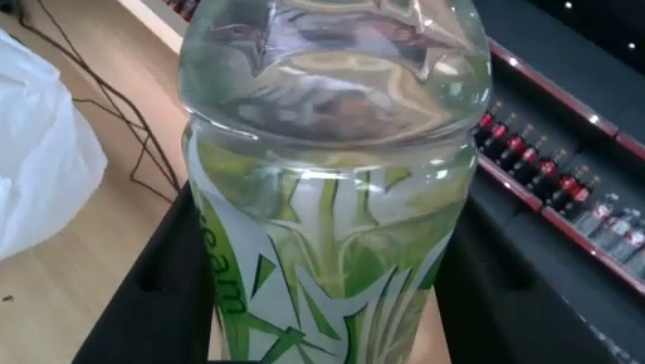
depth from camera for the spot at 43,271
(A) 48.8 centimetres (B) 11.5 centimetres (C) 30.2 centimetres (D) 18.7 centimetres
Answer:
(C)
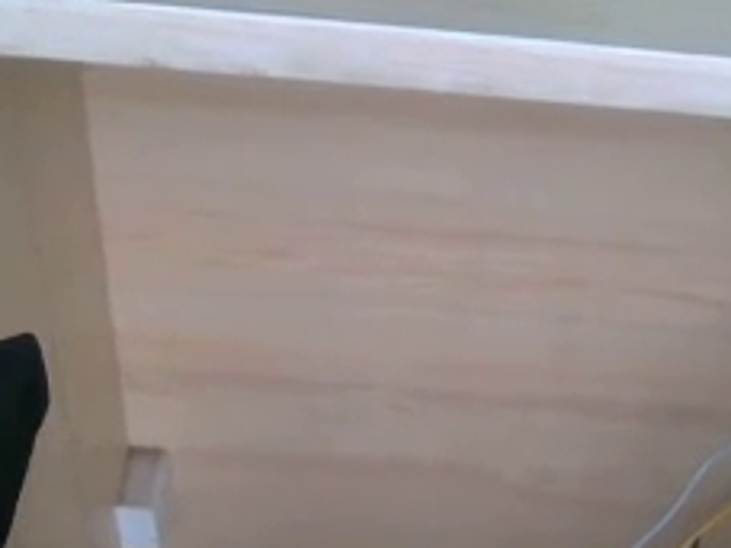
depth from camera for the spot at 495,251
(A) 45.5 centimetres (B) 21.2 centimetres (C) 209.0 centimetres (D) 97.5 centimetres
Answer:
(D)
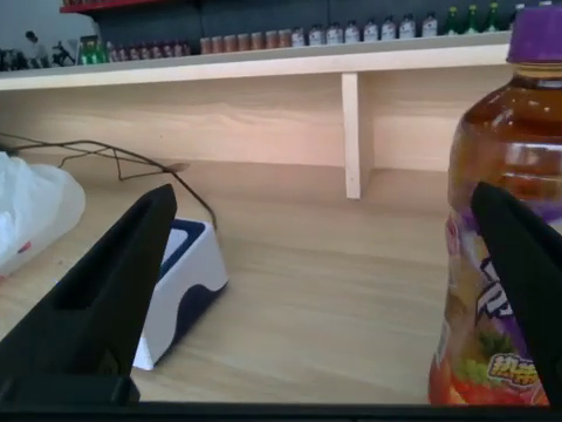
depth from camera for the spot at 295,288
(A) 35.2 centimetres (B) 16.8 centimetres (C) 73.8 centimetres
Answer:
(A)
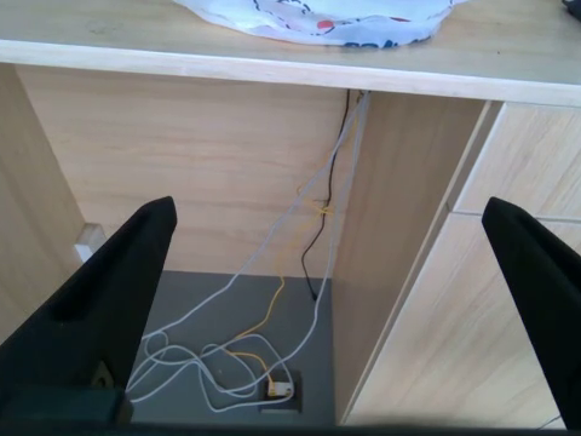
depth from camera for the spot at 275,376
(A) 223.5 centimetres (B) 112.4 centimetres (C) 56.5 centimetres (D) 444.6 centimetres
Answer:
(B)
